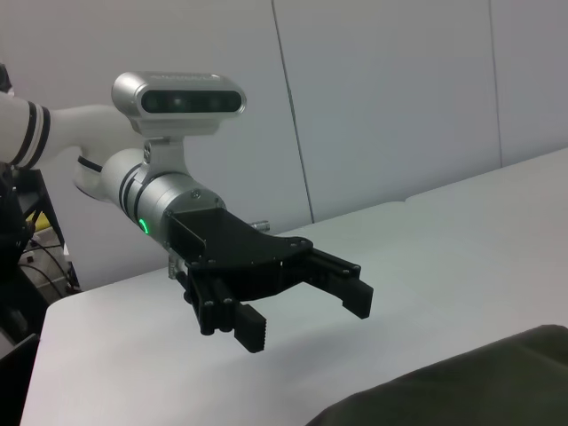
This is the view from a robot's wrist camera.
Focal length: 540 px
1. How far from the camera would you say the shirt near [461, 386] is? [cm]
44.3 centimetres
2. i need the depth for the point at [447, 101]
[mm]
965 millimetres
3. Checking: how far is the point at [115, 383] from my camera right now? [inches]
22.1 inches
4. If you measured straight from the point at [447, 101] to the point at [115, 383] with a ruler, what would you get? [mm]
721 millimetres
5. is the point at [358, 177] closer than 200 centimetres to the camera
yes
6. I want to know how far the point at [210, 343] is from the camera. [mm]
605 millimetres
